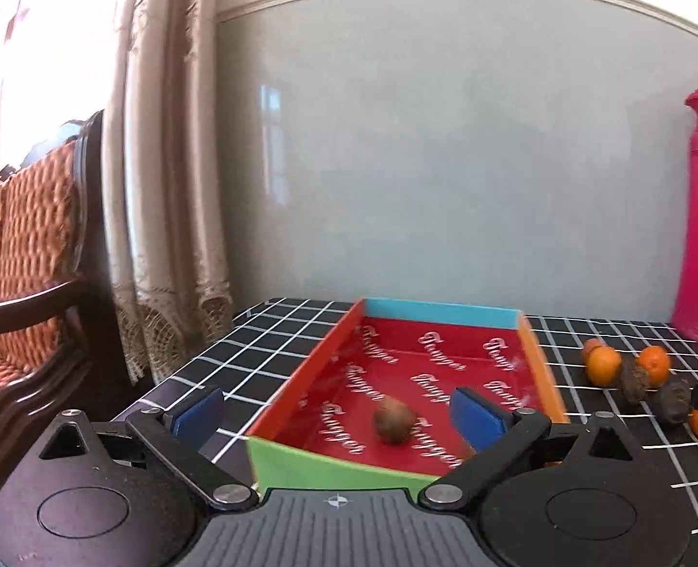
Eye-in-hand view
farther target (the spot at pixel 80,50, the spot at pixel 360,320) - The spot at pixel 80,50
lens-to-spot at pixel 599,315 distance - 48 cm
Euclidean the spot at pixel 384,48–the spot at pixel 599,315 - 54 cm
distance camera to the spot at pixel 554,175 - 46 cm
camera-to-spot at pixel 383,264 distance - 56 cm
the spot at pixel 177,30 observed depth - 45 cm
